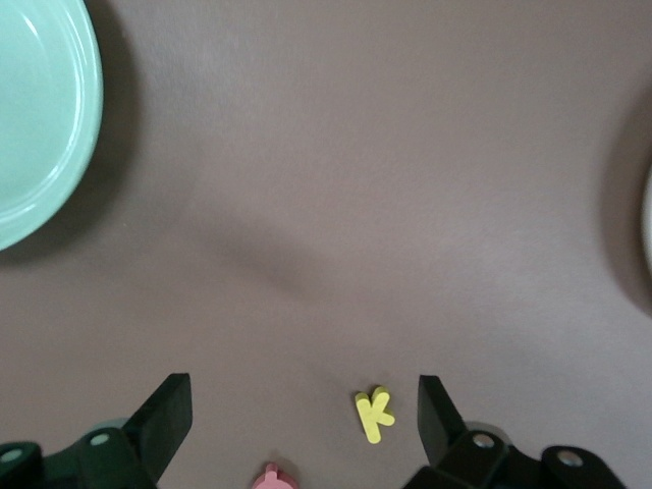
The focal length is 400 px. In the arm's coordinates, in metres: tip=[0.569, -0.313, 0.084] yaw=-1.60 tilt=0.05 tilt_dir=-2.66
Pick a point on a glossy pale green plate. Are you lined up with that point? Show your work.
Glossy pale green plate: at (51, 68)
Where the gripper would land: (309, 327)
Gap right in the picture ≈ -0.141 m
Gap up in the picture ≈ 0.156 m
Picture right, in the arm's axes = (cos(yaw), sin(yaw)) = (cos(-1.60), sin(-1.60)) = (-0.029, -1.000)
Picture up, in the arm's axes = (-sin(yaw), cos(yaw)) = (1.000, -0.029)
Move = gap right * picture right + gap up * picture up = -0.141 * (-0.029, -1.000) + 0.156 * (1.000, -0.029) = (0.160, 0.136) m
Target = tip + move = (0.569, -0.313) + (0.160, 0.136) = (0.729, -0.177) m
Length of the move = sqrt(0.160^2 + 0.136^2) = 0.210 m
Lined up (within 0.02 m)? 0.210 >= 0.02, so no
